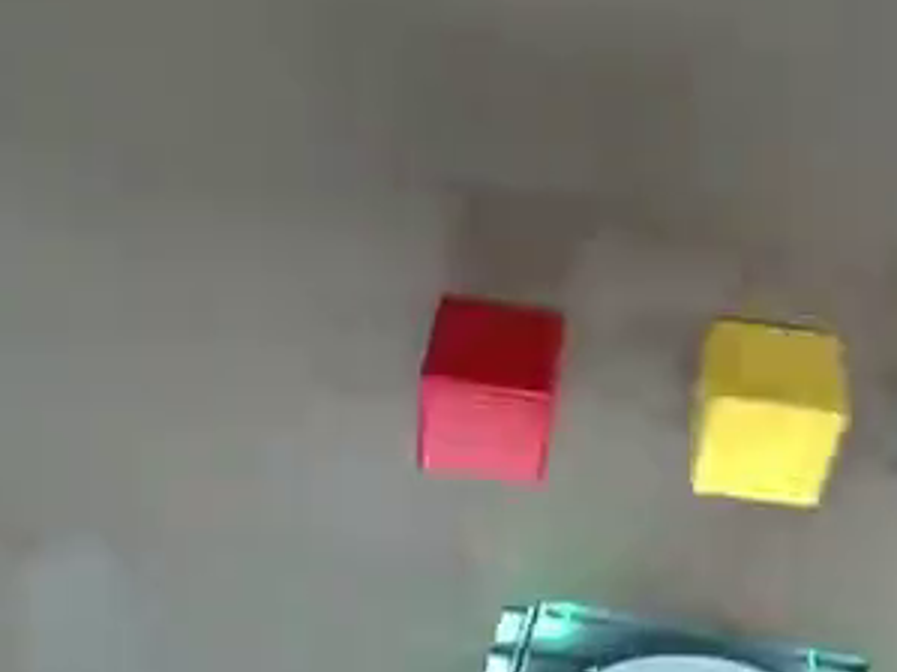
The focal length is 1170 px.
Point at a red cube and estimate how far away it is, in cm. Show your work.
Pixel: (493, 391)
Opposite edges: (477, 475), (500, 305)
Apparent size = √((500 - 477)² + (475 - 305)²) = 172 px
Actual size ≈ 6.5 cm
Distance from the camera = focal length · actual size / apparent size = 1170 · 6.5 / 172 = 44.2 cm
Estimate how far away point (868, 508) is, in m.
0.51
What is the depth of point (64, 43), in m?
0.38
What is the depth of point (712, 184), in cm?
40.3
